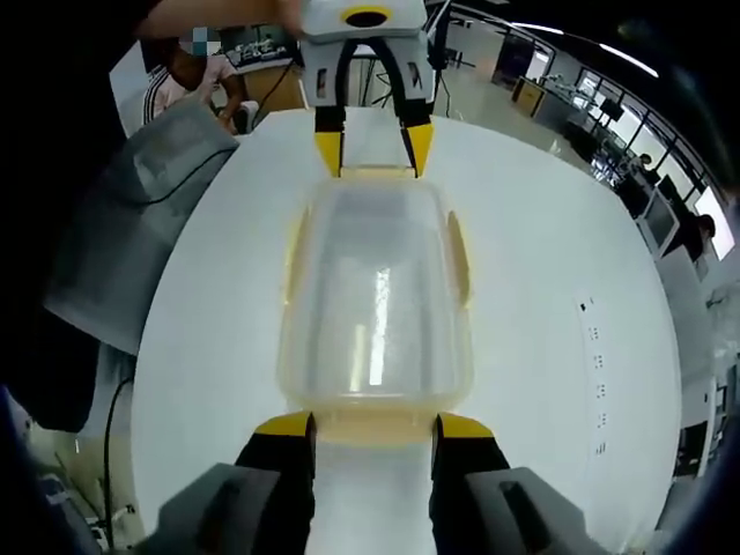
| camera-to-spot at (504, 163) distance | 38.8 centimetres. |
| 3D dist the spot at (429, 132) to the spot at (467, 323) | 18.1 centimetres. |
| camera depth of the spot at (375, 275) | 19.5 centimetres. |
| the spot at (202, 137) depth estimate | 30.9 centimetres. |
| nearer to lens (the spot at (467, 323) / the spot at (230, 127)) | The spot at (467, 323). |
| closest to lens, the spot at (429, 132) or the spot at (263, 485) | The spot at (263, 485). |
